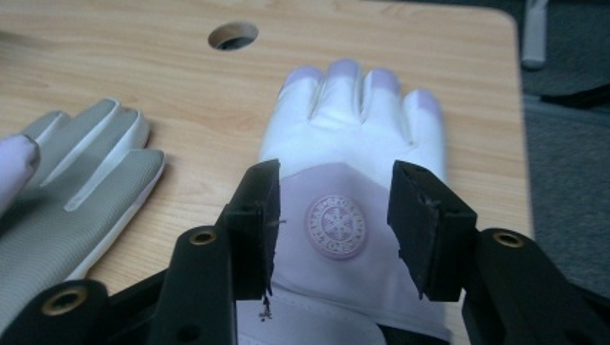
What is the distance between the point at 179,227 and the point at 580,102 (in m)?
1.248

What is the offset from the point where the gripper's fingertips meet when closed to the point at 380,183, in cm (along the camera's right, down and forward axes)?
(3.0, -0.1, 4.7)

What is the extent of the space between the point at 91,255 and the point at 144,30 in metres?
0.255

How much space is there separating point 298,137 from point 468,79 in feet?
0.514

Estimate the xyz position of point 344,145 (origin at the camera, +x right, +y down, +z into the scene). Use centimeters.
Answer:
(2.2, -1.4, 17.0)

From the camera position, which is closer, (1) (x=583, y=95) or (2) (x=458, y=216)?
(2) (x=458, y=216)

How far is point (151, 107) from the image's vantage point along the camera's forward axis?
0.839 ft

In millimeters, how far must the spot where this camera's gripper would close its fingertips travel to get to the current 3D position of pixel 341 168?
52

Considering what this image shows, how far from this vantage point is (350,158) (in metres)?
0.166

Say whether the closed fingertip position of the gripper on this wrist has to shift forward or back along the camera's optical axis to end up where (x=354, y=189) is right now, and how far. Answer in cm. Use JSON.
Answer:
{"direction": "forward", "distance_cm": 4.4}

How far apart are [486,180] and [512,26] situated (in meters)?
0.181

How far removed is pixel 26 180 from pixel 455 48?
12.23 inches

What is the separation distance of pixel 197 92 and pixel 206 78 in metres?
0.019

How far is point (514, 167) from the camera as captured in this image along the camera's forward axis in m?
0.194

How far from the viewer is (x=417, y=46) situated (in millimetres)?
272

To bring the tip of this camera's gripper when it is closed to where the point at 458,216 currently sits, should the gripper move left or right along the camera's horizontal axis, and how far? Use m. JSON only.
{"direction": "right", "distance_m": 0.026}

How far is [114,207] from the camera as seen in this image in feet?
0.588

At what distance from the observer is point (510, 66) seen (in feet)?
0.816

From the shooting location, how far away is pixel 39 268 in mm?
155

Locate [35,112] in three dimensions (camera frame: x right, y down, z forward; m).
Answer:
(-0.229, -0.050, 0.264)

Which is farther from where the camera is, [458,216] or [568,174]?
[568,174]

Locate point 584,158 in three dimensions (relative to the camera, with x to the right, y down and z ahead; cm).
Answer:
(79.7, -3.8, 88.3)

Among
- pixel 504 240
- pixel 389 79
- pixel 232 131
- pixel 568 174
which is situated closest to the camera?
pixel 504 240

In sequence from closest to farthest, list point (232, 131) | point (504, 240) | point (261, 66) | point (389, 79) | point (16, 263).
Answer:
point (504, 240), point (16, 263), point (389, 79), point (232, 131), point (261, 66)

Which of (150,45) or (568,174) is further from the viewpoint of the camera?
(568,174)

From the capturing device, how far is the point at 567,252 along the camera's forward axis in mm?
743

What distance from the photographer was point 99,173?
192 millimetres
